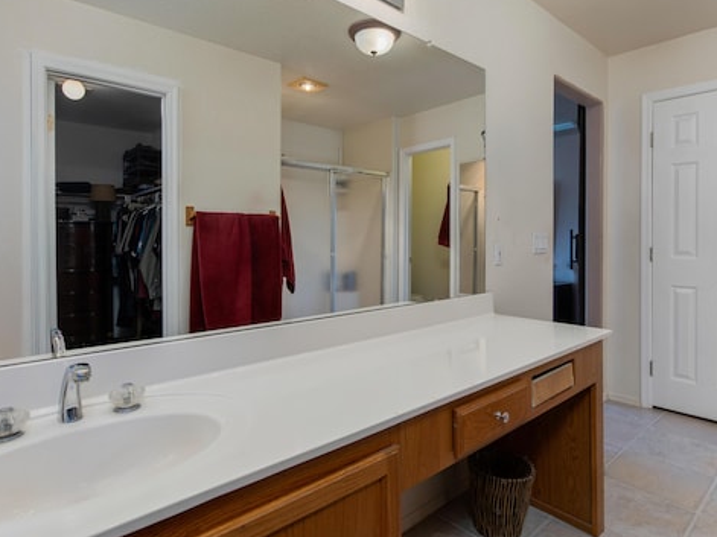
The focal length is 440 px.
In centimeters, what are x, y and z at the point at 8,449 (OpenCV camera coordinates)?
(-60, 31, 81)

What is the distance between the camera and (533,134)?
7.36 feet

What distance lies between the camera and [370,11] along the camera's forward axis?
1.49 m

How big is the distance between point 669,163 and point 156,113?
2896 millimetres

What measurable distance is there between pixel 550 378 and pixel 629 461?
1300mm

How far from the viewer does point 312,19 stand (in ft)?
4.48

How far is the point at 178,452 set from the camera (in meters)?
0.95

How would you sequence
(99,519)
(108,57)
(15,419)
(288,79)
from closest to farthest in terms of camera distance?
(99,519), (15,419), (108,57), (288,79)

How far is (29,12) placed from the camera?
0.93 m

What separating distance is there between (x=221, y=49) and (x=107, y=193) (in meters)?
0.50

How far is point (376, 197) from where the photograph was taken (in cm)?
164

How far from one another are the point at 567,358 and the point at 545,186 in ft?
3.98

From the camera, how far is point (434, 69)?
1.75 m

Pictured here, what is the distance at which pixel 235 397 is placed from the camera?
102 cm

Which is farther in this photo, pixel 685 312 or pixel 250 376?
pixel 685 312

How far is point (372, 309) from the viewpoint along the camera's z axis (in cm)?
159

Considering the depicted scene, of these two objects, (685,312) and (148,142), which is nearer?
(148,142)

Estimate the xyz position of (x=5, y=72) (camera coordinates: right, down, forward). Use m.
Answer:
(-0.71, -0.40, 0.91)

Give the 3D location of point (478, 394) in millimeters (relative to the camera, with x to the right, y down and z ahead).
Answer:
(310, 322, 1128)

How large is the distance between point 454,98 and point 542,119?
2.46ft

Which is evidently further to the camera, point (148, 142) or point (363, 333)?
point (363, 333)

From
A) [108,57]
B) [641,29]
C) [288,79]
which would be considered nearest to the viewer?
[108,57]

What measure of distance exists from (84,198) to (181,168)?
0.77ft
